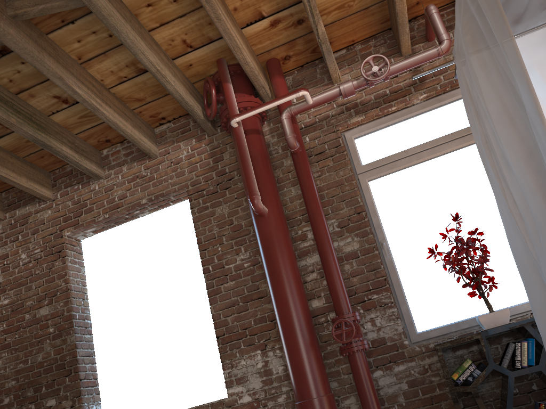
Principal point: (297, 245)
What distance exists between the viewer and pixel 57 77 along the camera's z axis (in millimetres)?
3180

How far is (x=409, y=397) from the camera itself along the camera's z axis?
3222mm

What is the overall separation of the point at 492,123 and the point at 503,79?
0.55 feet

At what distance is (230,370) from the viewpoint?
3627mm

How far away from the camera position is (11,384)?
416 centimetres

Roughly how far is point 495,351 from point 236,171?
8.01 feet

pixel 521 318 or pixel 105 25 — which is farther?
pixel 521 318

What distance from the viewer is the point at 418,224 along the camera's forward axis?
11.7 feet

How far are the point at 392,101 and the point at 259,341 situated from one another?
2.16m

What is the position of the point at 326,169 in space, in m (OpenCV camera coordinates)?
(0.24, -0.61, 3.78)

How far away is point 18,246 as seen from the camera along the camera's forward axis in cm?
450

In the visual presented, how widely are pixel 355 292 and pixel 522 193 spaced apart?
71.5 inches

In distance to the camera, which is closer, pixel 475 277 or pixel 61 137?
pixel 475 277

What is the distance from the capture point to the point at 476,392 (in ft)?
9.32

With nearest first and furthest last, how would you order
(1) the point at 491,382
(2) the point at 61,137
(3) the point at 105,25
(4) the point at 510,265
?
(3) the point at 105,25, (1) the point at 491,382, (4) the point at 510,265, (2) the point at 61,137

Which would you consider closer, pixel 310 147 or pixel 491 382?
pixel 491 382

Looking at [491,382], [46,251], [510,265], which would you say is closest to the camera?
[491,382]

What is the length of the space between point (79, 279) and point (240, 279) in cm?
169

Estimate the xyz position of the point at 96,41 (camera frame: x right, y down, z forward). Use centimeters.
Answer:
(-142, -144, 332)

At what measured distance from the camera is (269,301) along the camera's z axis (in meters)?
3.66

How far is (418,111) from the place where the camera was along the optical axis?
3.75m

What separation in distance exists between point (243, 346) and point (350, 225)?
1254 mm

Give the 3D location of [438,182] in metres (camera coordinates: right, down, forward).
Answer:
(1.08, -0.48, 3.59)
